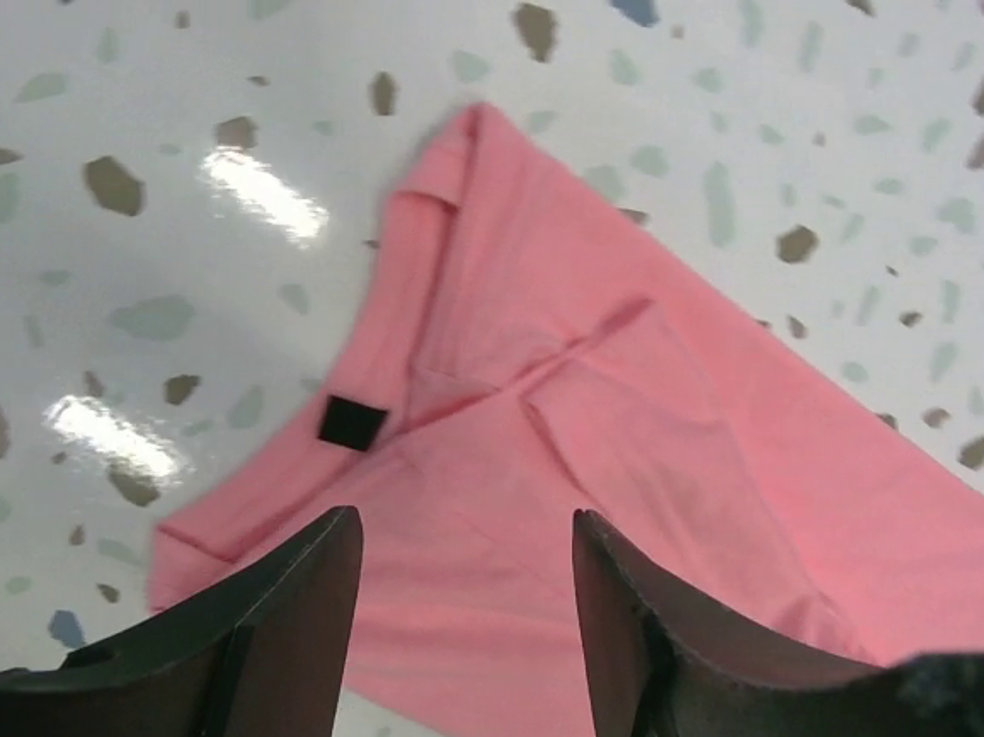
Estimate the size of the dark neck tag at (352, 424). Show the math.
Physical size ≈ 1.8 cm
Edges: (324, 416), (376, 432)
Size in pixels = √((376 − 324)² + (432 − 416)²) = 54 px
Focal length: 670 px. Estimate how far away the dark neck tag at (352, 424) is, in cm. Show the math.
Depth = focal length × physical size / size in pixels = 670 × 1.8 / 54 = 22.3 cm
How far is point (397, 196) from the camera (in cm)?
22.3
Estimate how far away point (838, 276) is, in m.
0.27
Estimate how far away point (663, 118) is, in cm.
24.4
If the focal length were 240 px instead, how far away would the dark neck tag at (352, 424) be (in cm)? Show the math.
Depth = focal length × physical size / size in pixels = 240 × 1.8 / 54 = 8.0 cm
